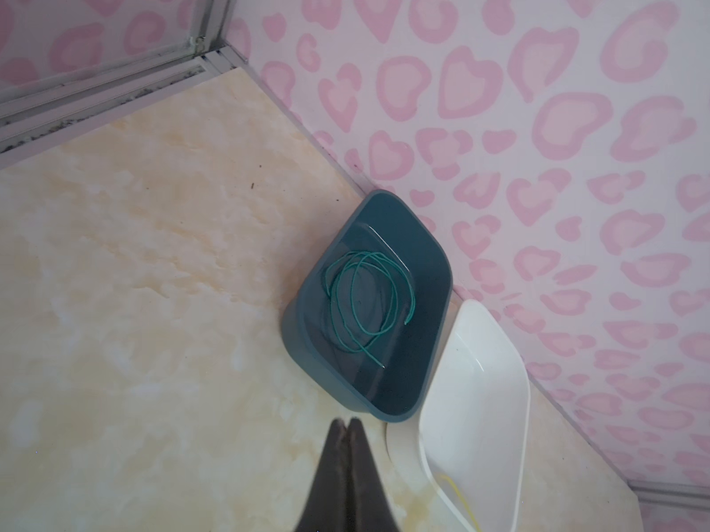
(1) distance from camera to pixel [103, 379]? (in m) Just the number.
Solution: 0.211
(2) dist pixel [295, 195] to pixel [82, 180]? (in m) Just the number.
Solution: 0.208
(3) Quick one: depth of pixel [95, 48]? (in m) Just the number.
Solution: 0.311
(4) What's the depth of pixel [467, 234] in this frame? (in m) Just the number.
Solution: 0.482
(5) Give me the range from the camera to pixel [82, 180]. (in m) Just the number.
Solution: 0.245
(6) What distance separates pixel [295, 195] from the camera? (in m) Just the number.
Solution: 0.382
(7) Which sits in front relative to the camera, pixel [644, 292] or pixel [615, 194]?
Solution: pixel [615, 194]
